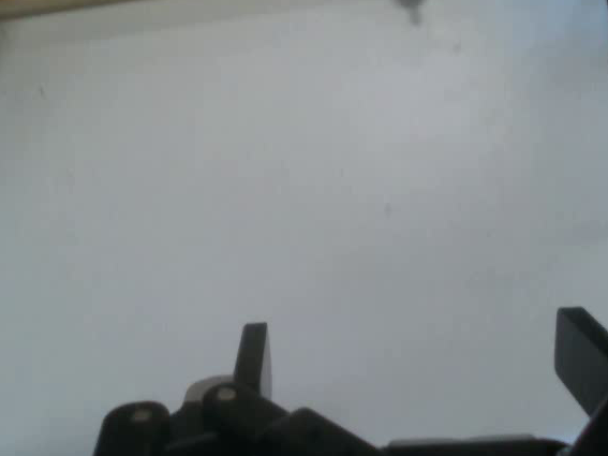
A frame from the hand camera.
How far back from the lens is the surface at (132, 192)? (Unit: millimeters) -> 370mm.
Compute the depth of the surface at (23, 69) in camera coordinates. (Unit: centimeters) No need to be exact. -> 37cm.
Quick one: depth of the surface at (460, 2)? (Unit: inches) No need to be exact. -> 15in.
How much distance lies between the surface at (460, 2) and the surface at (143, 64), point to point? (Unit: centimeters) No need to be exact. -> 19cm.
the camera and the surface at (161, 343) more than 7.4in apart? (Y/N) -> Y.
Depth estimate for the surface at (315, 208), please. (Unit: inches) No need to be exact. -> 15in.
